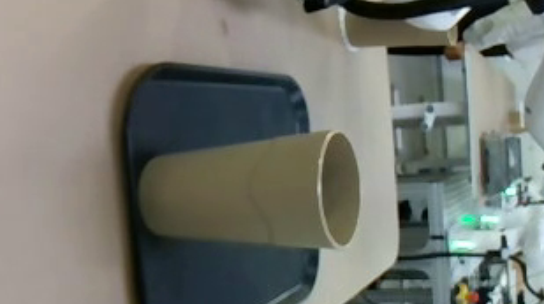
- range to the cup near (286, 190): 42.2 centimetres
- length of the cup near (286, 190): 17.3 centimetres
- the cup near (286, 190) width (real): 7.1 centimetres
